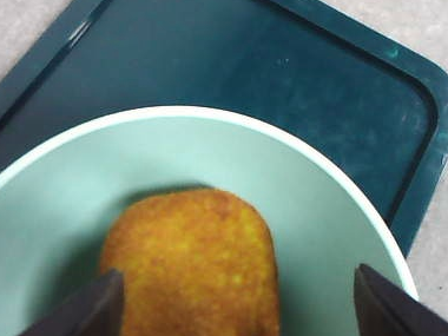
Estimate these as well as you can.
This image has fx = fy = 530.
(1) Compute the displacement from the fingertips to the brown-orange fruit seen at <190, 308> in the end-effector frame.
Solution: It needs 14 millimeters to the left, 15 millimeters down and 11 millimeters forward.
